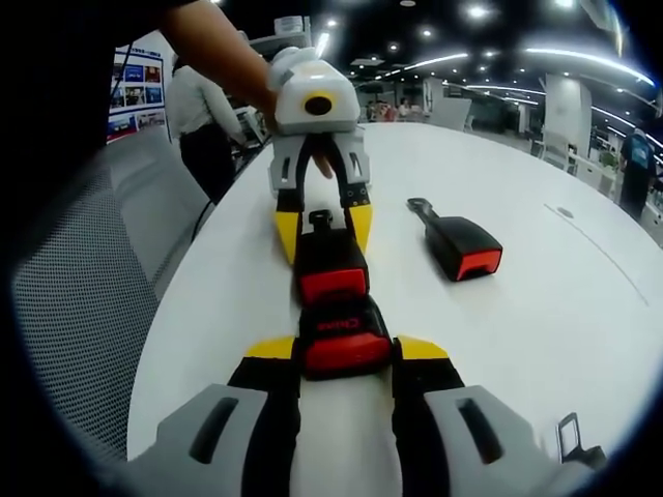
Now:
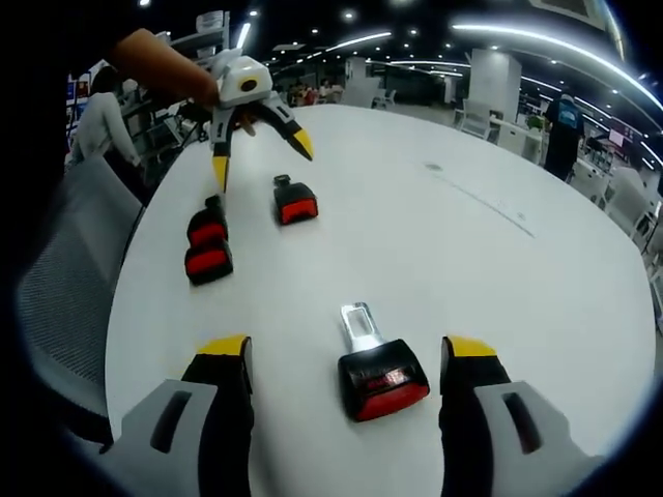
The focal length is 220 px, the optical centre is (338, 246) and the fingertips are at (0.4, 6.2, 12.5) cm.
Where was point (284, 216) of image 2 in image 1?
[463, 270]
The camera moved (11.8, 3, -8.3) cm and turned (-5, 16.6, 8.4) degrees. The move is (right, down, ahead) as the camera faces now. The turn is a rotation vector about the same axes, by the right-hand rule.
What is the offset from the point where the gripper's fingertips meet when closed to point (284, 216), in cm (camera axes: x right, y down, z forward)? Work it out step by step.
Same point in image 1: (463, 270)
Lens distortion: too large to triangulate
Depth ≈ 26.2 cm
Right of the camera ≈ -6.6 cm
Down from the camera ≈ -3.7 cm
From the fingertips = (right, down, depth) − fingertips = (-6.6, -3.7, 26.2) − (0.4, 6.2, 12.5) = (-7.0, -9.9, 13.7) cm
Is that point where the fingertips would close? no
